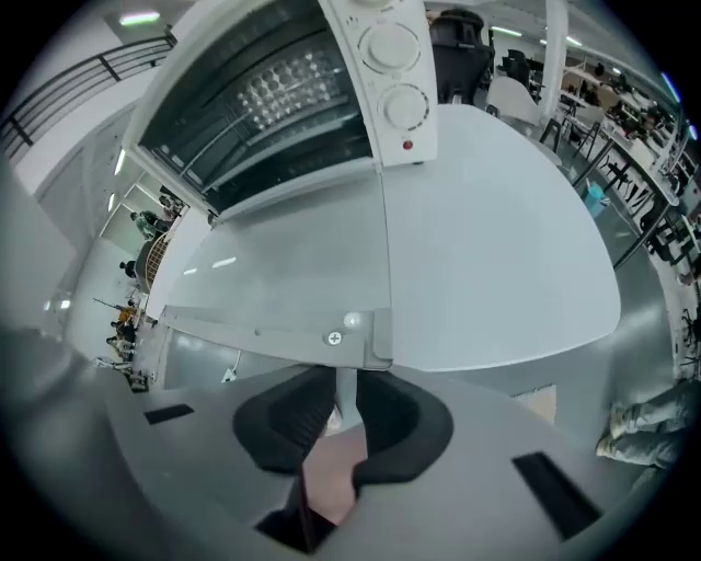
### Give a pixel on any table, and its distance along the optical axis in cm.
(494, 253), 13.1 cm

